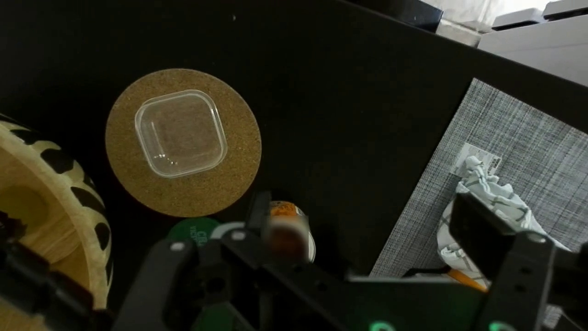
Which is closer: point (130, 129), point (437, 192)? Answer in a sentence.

Point (130, 129) is closest.

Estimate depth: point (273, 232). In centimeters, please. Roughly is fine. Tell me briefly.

Estimated at 41cm.

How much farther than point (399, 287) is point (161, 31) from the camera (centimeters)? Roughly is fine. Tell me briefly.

Close to 29cm.

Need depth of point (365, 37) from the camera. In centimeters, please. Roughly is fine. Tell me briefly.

40cm from the camera.

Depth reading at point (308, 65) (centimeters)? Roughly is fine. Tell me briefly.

40cm, roughly.

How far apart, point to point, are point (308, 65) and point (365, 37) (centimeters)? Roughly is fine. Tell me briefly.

Around 8cm, point to point.

